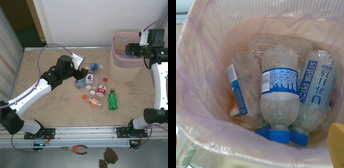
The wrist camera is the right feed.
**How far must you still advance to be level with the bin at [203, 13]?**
Something like 7 in.

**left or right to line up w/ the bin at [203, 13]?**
Left for the bin at [203, 13].

